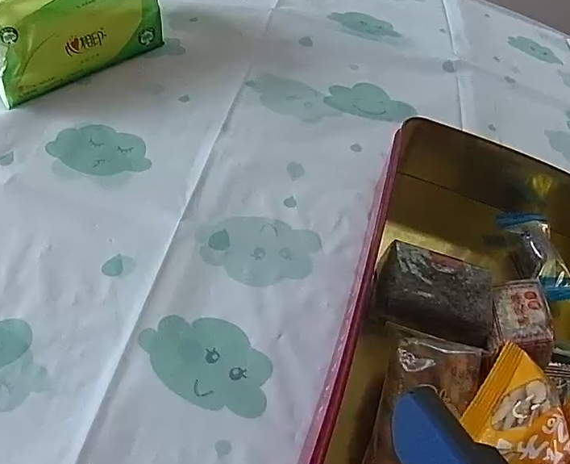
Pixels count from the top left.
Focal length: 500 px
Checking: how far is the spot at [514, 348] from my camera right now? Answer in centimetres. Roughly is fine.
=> 20 centimetres
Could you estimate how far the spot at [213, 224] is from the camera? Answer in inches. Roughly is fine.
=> 11 inches
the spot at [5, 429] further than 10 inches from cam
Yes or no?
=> no
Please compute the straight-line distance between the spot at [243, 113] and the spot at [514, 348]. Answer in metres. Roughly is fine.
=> 0.22 metres
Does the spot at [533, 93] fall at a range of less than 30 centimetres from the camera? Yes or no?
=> no
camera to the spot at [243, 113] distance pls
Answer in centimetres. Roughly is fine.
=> 33 centimetres
